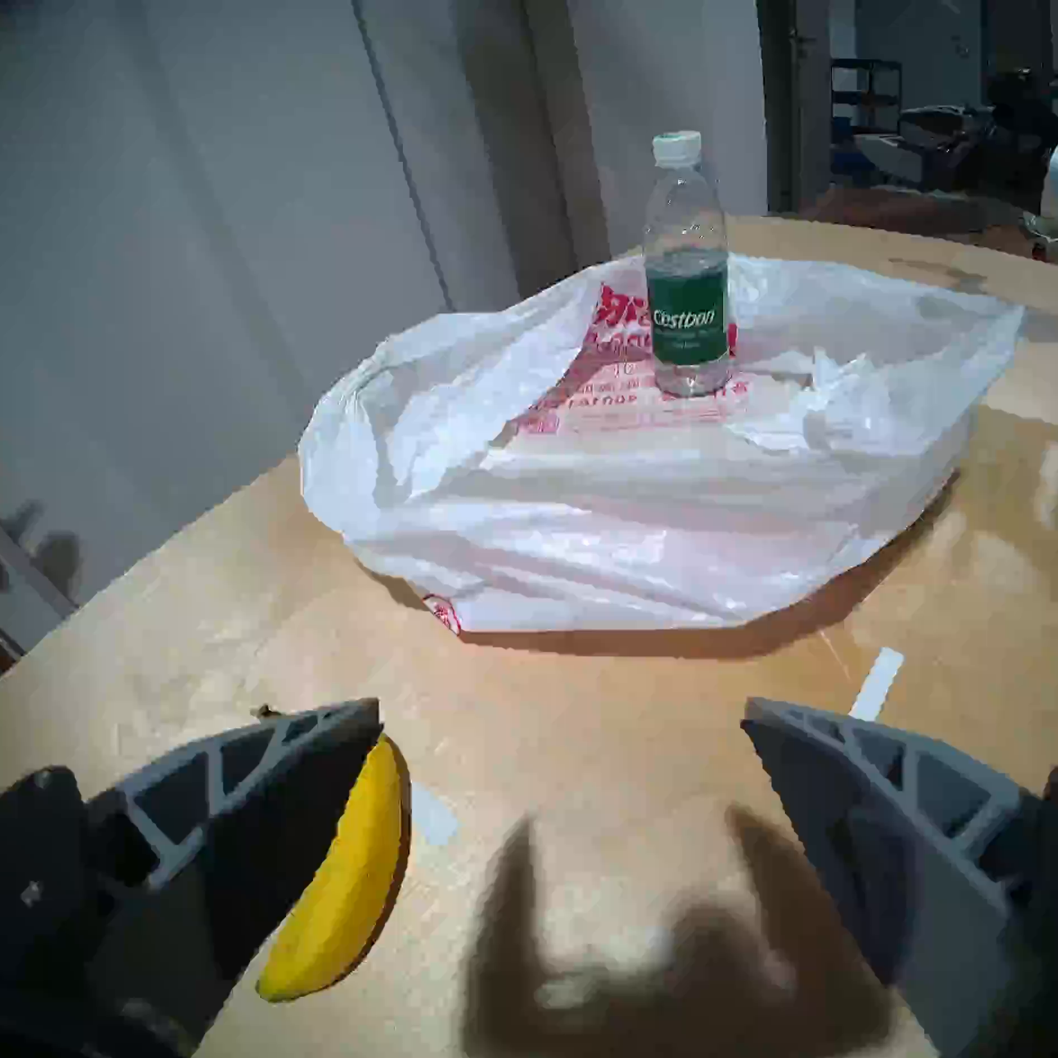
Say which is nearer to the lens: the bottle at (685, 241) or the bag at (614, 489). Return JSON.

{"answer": "bag"}

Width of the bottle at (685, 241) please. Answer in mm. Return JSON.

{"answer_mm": 57}

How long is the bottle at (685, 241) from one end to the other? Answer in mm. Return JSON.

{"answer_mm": 183}

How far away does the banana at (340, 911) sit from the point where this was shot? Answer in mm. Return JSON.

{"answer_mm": 190}

